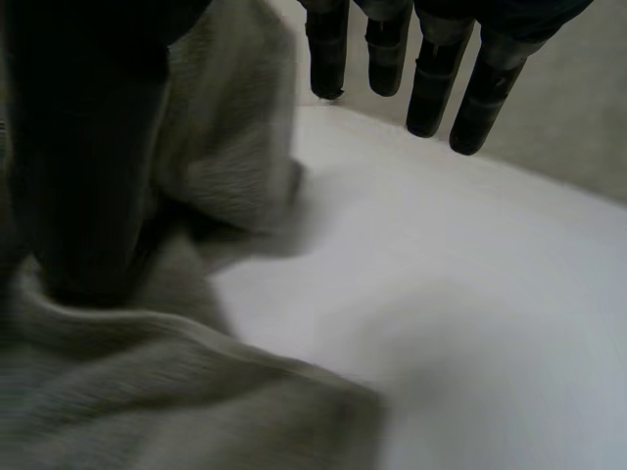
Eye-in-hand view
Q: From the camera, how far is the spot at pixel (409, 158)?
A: 64.4 cm.
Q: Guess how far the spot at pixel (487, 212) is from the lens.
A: 48.2 cm.
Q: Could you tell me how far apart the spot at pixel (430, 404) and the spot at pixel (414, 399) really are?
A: 1.0 cm.
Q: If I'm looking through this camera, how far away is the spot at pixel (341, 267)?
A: 35.1 cm.
